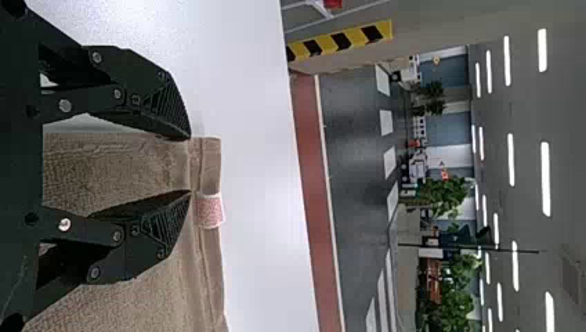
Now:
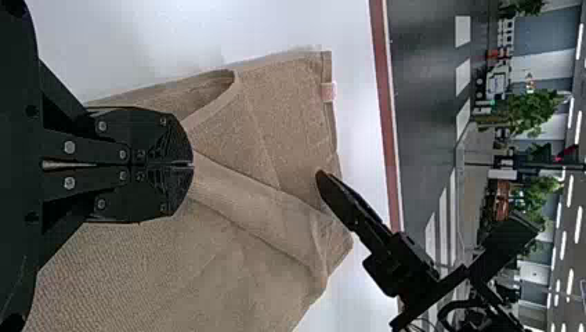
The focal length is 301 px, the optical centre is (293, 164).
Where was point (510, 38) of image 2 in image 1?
[423, 131]
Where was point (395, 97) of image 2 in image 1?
[330, 179]
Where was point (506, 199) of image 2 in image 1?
[436, 278]
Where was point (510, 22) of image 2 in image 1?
[422, 119]
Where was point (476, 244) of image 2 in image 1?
[415, 328]
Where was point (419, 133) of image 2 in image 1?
[354, 215]
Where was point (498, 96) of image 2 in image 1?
[420, 180]
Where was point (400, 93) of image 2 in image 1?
[334, 175]
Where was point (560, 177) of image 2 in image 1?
[477, 255]
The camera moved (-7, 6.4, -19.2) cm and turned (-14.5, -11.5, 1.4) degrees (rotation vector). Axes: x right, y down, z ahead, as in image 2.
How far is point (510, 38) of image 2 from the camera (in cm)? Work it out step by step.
Same point in image 1: (423, 131)
Lens distortion: small
Without the rotation = (423, 131) rotated by (14.5, 11.5, -1.4) degrees = (514, 35)
Disparity in x = 514 - 510 = 4 px, too small to triangulate
Depth by eye ≈ 1160.1 cm
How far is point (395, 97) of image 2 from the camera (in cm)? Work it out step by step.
Same point in image 1: (330, 179)
Lens distortion: small
Without the rotation = (330, 179) rotated by (14.5, 11.5, -1.4) degrees = (395, 99)
Disparity in y = 99 - 97 = 2 px, too small to triangulate
Depth by eye ≈ 307.5 cm
